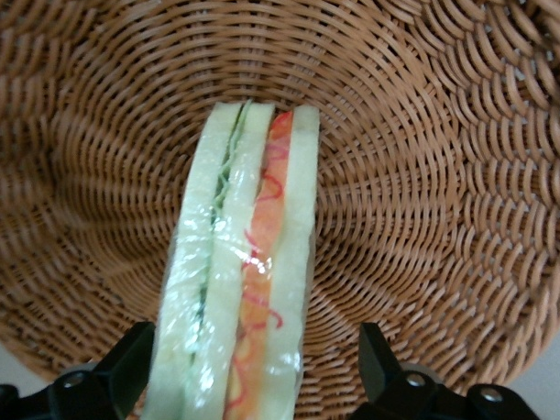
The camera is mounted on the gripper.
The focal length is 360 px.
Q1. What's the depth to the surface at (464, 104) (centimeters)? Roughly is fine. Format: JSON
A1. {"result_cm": 15}

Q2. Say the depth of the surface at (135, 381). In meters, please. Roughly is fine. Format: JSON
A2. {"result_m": 0.13}

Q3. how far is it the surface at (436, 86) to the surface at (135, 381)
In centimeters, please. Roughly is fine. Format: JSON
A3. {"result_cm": 17}

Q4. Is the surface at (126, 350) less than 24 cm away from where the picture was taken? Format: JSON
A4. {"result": true}

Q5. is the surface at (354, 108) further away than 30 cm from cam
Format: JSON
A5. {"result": false}

